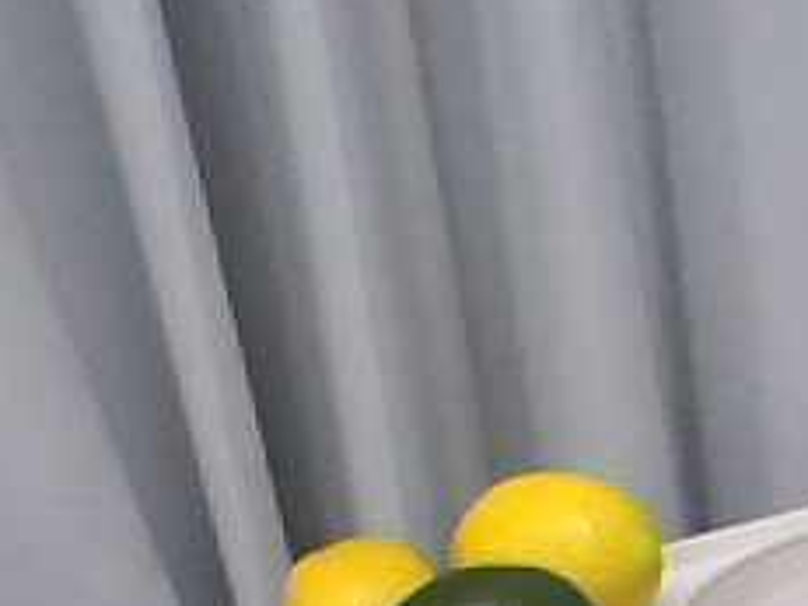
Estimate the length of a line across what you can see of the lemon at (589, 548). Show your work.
Physical span: about 7.6 cm
Edge pixels: (476, 499), (659, 578)
Apparent span = sqrt((659 - 476)^2 + (578 - 499)^2) = 199 px
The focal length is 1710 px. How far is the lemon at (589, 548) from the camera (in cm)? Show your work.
Depth = focal length * physical span / apparent span = 1710 * 7.6 / 199 = 65.3 cm
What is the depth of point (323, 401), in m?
0.733
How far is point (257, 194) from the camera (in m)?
0.711
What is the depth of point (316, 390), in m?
0.733
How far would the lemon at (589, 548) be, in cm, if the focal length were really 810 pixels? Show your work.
Depth = focal length * physical span / apparent span = 810 * 7.6 / 199 = 30.9 cm
